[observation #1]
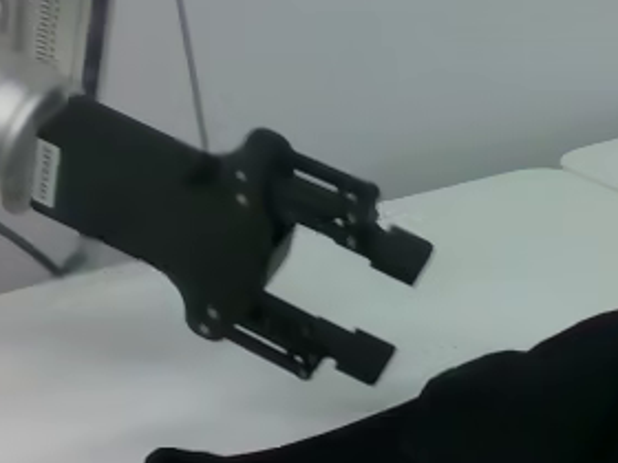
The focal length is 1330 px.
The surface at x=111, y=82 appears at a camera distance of 82.7 centimetres.
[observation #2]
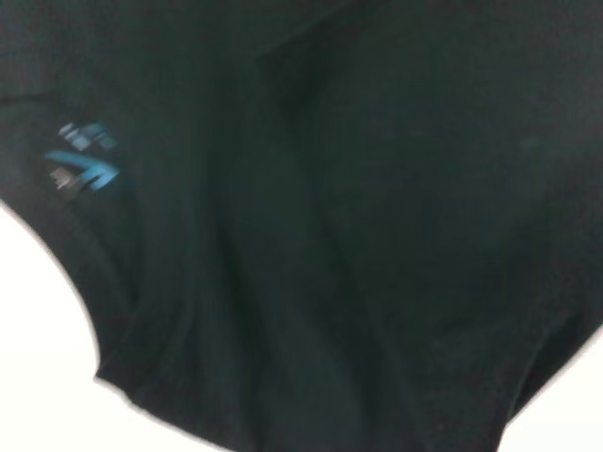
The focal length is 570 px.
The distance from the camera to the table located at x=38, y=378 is 26.6 centimetres.
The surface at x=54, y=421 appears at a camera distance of 26.1 centimetres.
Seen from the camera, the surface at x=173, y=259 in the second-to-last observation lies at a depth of 51.5 centimetres.
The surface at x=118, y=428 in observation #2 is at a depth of 25.0 centimetres.
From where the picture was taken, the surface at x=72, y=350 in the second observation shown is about 26.1 centimetres away.
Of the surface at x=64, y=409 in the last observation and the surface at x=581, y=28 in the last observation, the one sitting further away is the surface at x=64, y=409 in the last observation.
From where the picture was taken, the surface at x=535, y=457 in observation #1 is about 49.0 centimetres away.
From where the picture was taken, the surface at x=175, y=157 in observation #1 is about 51.2 centimetres away.
